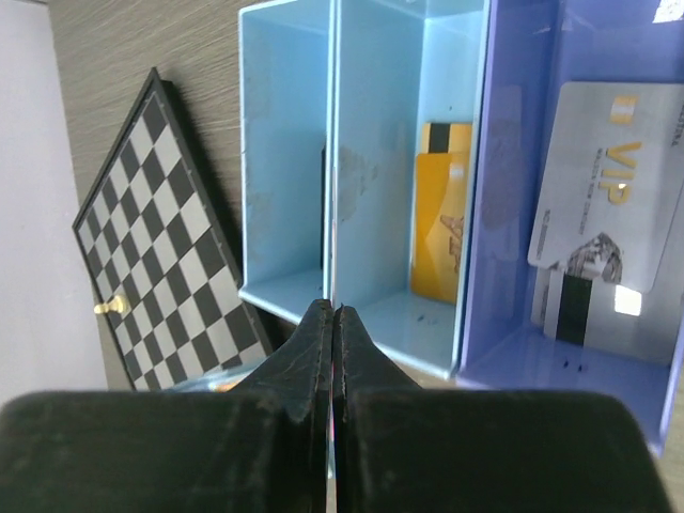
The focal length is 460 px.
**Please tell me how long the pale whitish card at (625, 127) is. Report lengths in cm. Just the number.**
8.5

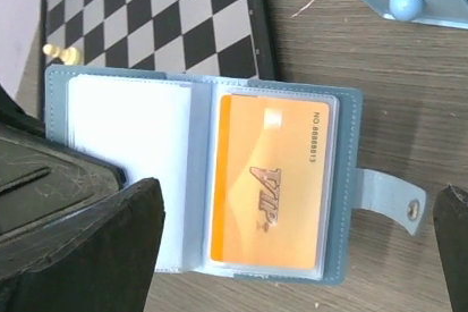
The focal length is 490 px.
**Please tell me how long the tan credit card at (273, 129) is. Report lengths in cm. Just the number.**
8.4

